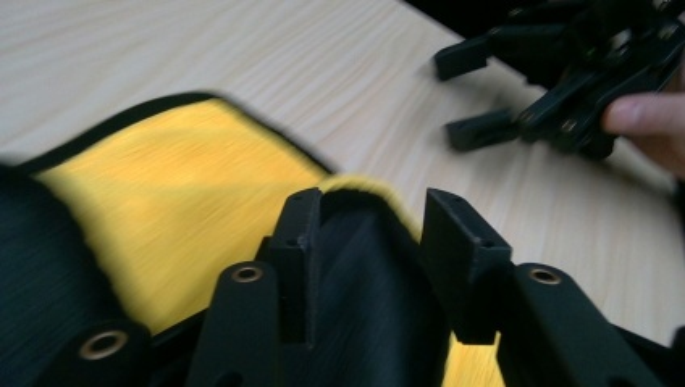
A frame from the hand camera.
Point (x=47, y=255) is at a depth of 132 mm.
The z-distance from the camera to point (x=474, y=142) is 223 mm.
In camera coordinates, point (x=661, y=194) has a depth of 283 mm.
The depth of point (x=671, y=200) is 282 mm.
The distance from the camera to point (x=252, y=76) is 224 mm.
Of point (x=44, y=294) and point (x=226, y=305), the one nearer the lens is point (x=226, y=305).
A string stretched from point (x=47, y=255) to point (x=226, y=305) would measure 114 mm.
